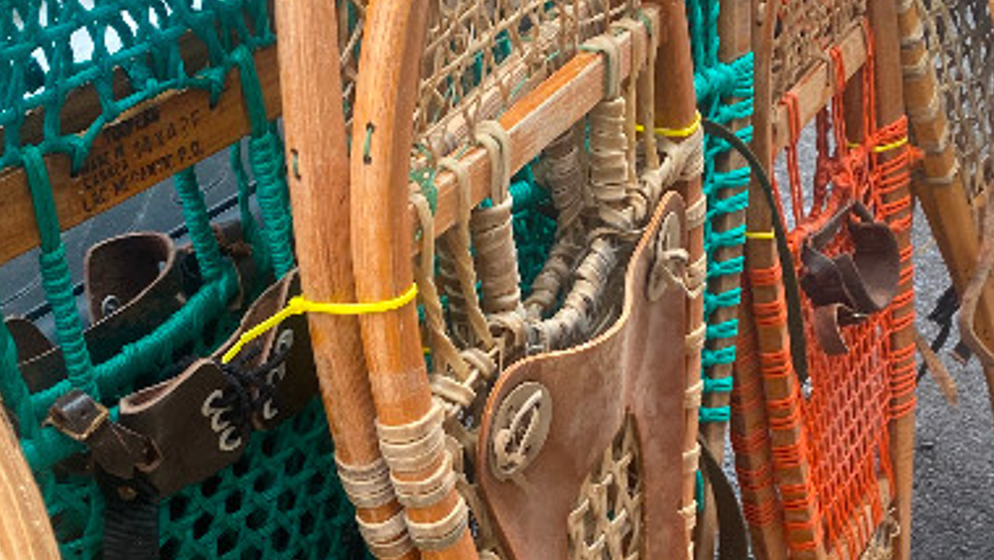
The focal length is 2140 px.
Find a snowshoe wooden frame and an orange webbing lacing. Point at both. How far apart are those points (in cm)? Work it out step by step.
Snowshoe wooden frame: at (11, 234), depth ~ 122.4 cm
Orange webbing lacing: at (840, 383), depth ~ 190.1 cm
Difference across the image ~ 58.7 cm
Depth difference = 190.1 - 122.4 = 67.7 cm
Distance = sqrt(difference across the image**2 + depth difference**2) = sqrt(58.7**2 + 67.7**2) = 89.6 cm
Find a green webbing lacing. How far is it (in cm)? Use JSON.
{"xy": [132, 17], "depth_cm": 129.4}
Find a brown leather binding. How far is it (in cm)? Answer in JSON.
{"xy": [574, 451], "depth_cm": 134.4}
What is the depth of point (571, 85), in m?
1.324
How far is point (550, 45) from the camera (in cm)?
134.2
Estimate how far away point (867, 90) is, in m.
1.855
